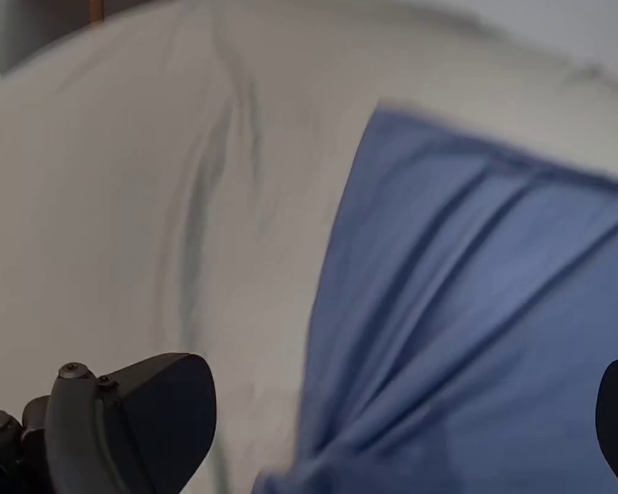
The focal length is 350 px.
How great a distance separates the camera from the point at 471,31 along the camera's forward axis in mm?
891

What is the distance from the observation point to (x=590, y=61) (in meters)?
0.86

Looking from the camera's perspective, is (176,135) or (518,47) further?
(518,47)

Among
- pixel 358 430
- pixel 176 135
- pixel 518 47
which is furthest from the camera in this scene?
pixel 518 47

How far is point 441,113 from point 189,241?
41.7 cm

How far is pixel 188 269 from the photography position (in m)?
0.29

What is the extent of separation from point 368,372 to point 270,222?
0.16 m

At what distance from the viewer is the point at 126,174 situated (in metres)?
0.36

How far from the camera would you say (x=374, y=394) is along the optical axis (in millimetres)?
232

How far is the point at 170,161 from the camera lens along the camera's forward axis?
380 mm

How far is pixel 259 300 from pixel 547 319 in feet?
0.83

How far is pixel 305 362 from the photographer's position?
0.25 metres

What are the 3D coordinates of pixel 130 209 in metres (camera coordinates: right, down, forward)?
(-0.184, -0.031, 0.333)

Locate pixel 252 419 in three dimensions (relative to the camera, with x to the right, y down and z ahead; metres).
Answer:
(-0.044, 0.117, 0.223)

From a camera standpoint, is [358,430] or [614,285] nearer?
[358,430]

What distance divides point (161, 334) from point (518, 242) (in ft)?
1.15

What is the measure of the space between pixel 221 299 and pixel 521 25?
52.77 inches

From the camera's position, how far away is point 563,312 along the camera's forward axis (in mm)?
265

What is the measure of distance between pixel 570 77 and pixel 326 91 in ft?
2.73

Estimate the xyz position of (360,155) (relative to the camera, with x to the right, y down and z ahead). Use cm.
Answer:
(6.0, -10.9, 40.1)

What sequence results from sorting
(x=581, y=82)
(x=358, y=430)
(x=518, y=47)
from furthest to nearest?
(x=518, y=47)
(x=581, y=82)
(x=358, y=430)

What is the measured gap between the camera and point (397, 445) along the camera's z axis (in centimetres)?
20.8
